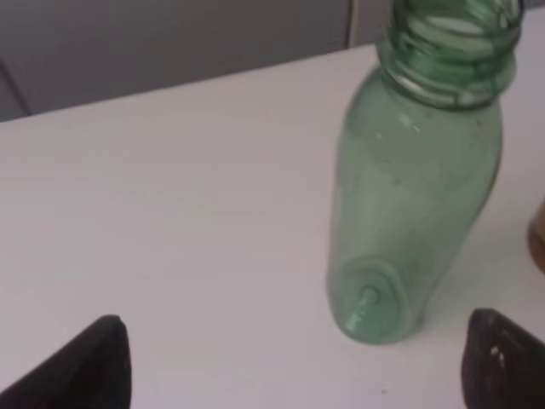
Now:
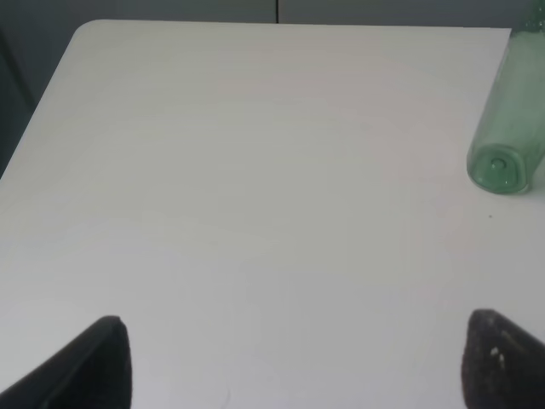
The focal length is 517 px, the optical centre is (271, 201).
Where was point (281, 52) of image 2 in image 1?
[38, 179]
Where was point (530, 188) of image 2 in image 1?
[419, 323]
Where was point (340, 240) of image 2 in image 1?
out of view
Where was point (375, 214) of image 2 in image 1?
out of view
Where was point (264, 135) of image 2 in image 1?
[25, 347]
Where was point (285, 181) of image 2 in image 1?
out of view
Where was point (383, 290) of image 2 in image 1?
out of view
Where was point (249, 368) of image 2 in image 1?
out of view
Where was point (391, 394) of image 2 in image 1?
out of view
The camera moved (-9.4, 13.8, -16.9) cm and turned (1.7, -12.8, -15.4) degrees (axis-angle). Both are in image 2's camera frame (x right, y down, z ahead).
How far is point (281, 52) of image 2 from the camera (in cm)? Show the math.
In image 1: (38, 179)
Lens distortion: small
With the camera's turn undone = (38, 179) rotated by (-1.7, 12.8, 15.4) degrees = (176, 153)
Disparity in x = 176 - 281 = -105 px
Pixels from centre = 176 - 271 = -95 px
Depth = (focal length · move right - pixels from centre · move ahead) / disparity = (517 · (-9.4) - (-95) · (-16.9)) / (-105) = (-4859.8 - 1605.5) / (-105) = -6465.3 / (-105) = 61.6 cm
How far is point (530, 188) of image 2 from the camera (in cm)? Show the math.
In image 1: (419, 323)
Lens distortion: small
With the camera's turn undone = (419, 323) rotated by (-1.7, 12.8, 15.4) degrees = (510, 406)
Disparity in y = 406 - 188 = 218 px
Pixels from centre = 406 - 201 = 205 px
Depth = (focal length · move down - pixels from centre · move ahead) / disparity = (517 · 13.8 - 205 · (-16.9)) / 218 = (7134.6 - (-3464.5)) / 218 = 10599.1 / 218 = 48.6 cm
